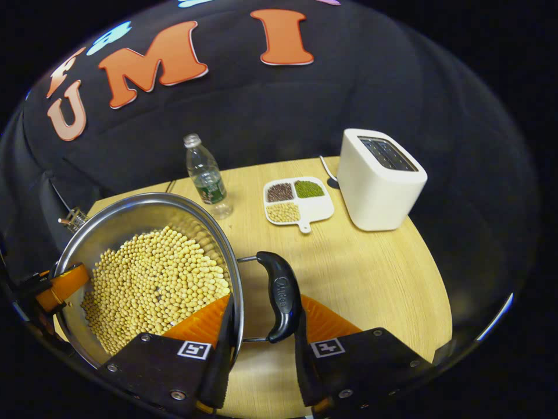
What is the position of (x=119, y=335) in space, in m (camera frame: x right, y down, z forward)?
(-0.179, 0.161, 0.109)

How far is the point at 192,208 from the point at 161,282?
0.347 feet

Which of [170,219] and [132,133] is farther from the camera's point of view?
[132,133]

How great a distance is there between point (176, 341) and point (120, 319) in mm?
174

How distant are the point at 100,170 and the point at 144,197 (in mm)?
751

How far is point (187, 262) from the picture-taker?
0.191 m

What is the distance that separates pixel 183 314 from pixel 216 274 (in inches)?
2.40

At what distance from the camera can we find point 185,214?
0.187m

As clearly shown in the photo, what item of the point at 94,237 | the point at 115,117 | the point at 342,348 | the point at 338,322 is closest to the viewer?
the point at 342,348

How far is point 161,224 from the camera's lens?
8.56 inches

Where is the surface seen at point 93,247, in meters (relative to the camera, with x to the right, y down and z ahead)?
(-0.262, 0.053, 0.170)

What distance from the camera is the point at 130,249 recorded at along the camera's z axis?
200 mm

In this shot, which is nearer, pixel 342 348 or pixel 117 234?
pixel 342 348

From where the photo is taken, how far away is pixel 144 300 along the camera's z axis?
0.501ft

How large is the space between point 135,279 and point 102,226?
0.336 feet

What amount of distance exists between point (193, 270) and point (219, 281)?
1.41 inches

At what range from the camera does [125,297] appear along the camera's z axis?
151mm

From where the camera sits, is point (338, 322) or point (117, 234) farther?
point (117, 234)

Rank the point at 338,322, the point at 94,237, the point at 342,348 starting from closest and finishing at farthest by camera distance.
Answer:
1. the point at 342,348
2. the point at 338,322
3. the point at 94,237

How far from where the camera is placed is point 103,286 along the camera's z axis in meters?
0.152

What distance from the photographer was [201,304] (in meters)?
0.154

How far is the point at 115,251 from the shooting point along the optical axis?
195mm

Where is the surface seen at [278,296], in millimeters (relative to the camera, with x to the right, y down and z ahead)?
(1, 65, 115)
